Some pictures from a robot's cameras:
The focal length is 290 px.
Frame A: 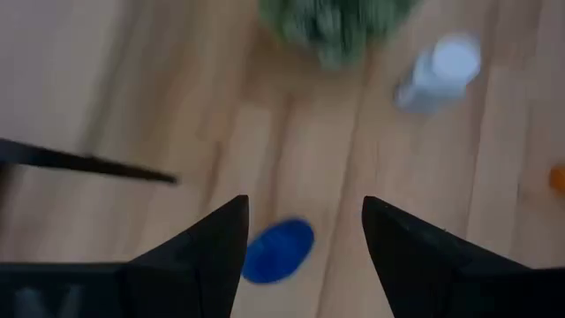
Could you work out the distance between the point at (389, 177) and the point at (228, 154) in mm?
approx. 180 mm
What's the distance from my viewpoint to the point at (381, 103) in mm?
approx. 322 mm
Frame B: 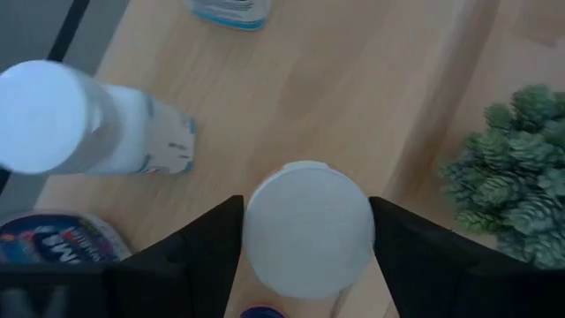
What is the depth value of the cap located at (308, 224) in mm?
approx. 93 mm
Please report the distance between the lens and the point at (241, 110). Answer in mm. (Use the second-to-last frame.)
approx. 328 mm
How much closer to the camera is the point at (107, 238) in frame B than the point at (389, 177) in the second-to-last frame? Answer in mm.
149 mm
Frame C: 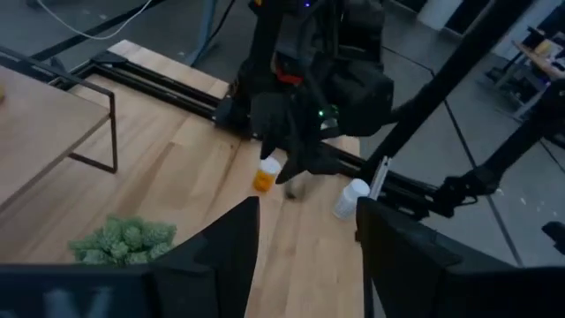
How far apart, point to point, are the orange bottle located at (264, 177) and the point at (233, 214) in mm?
approx. 511 mm
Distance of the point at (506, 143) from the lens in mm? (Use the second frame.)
approx. 198 mm
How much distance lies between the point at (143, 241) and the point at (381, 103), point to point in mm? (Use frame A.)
approx. 307 mm
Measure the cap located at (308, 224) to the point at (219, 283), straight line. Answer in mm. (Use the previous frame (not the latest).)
approx. 33 mm
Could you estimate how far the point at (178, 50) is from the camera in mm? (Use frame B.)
approx. 175 mm
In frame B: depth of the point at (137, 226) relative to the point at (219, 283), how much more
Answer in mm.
approx. 95 mm
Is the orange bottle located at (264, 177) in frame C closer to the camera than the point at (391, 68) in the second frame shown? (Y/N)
N
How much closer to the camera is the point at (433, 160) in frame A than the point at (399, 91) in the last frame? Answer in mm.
3276 mm
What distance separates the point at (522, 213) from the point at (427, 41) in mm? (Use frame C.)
approx. 4003 mm
